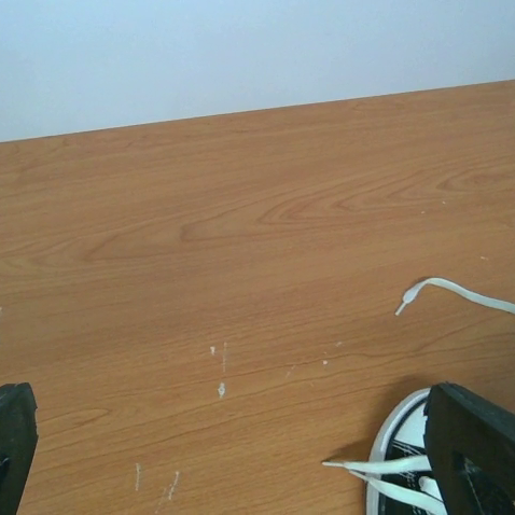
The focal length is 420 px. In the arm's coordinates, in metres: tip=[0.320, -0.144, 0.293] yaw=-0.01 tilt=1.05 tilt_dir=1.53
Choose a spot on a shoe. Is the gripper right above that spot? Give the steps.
Shoe: at (398, 476)
Spot straight below the gripper: (210, 513)
Gap right in the picture ≈ 0.139 m
Gap up in the picture ≈ 0.021 m
Picture right, in the arm's axes = (cos(yaw), sin(yaw)) = (cos(-0.01), sin(-0.01)) = (1.000, -0.010)
Picture up, in the arm's axes = (-sin(yaw), cos(yaw)) = (0.010, 1.000)
Move = gap right × picture right + gap up × picture up = 0.139 × (1.000, -0.010) + 0.021 × (0.010, 1.000) = (0.139, 0.020) m
New position = tip + move = (0.320, -0.144) + (0.139, 0.020) = (0.459, -0.124) m
Distance to move = √(0.139² + 0.020²) = 0.140 m
Lined up (within 0.02 m)? 0.140 ≥ 0.02, so no
